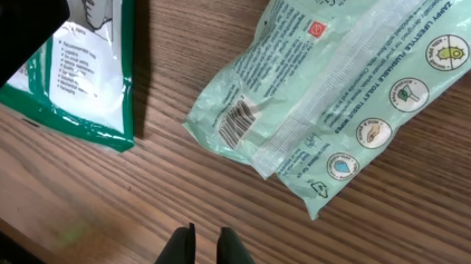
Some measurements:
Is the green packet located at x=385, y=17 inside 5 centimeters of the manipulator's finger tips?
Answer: no
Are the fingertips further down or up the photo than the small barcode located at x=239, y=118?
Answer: The fingertips are further down in the photo.
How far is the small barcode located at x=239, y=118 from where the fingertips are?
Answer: The small barcode located at x=239, y=118 is 80 millimeters away.
